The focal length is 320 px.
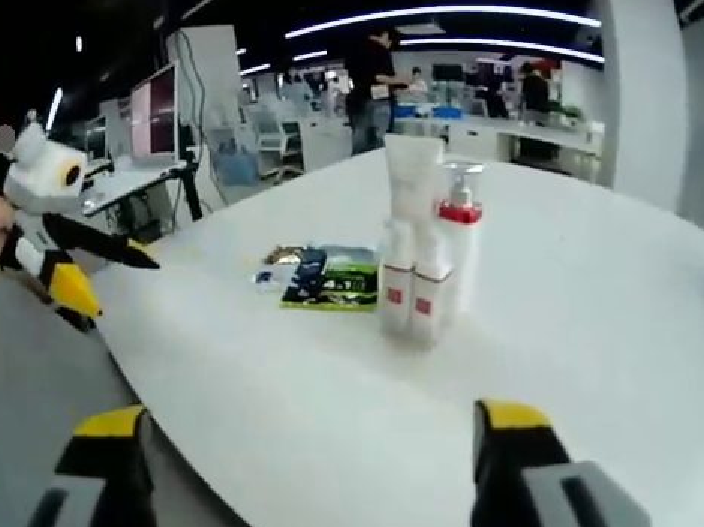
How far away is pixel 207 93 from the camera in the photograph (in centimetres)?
381.2

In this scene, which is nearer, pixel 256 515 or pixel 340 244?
pixel 256 515

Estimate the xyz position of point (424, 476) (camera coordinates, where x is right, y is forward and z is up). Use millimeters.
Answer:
(57, 183, -151)

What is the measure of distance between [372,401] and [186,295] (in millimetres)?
300

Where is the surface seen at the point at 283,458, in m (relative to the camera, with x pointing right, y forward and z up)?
(-0.047, 0.199, -0.147)

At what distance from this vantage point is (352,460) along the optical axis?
0.199 m

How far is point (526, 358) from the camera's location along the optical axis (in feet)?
0.888

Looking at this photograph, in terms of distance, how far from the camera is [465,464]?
18.7 centimetres

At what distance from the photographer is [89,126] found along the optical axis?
42.93 inches

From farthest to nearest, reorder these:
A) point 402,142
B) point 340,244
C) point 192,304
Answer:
point 340,244
point 192,304
point 402,142

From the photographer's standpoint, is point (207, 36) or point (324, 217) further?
point (207, 36)

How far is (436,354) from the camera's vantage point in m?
0.289

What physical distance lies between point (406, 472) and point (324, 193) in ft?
2.100

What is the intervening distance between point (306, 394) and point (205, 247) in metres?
0.378

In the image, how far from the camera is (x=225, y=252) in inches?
19.89

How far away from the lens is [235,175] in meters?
3.476

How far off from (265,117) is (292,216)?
10.434 feet
